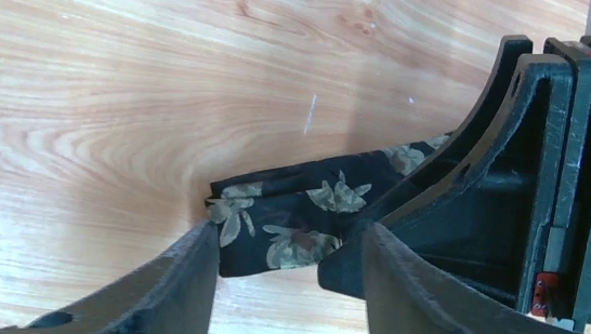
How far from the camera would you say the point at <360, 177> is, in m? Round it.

Around 0.26m.

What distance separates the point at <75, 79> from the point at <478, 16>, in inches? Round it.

10in

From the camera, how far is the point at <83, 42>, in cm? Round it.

Its depth is about 21cm.

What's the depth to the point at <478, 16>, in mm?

About 318mm.

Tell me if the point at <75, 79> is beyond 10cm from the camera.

yep

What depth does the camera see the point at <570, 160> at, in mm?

133mm, roughly.

